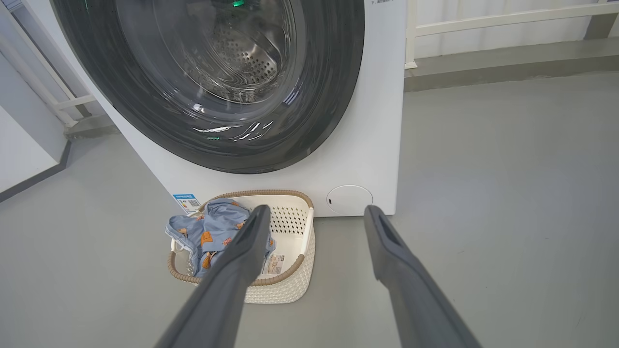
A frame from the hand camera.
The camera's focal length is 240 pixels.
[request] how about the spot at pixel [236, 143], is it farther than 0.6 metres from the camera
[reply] no
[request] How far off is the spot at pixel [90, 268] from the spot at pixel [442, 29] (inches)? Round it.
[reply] 59 inches
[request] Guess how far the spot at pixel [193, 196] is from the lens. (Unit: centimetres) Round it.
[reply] 60 centimetres
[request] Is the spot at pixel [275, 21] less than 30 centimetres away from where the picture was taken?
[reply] no
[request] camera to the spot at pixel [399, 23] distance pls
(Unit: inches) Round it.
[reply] 12 inches
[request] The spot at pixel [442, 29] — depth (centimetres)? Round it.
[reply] 98 centimetres
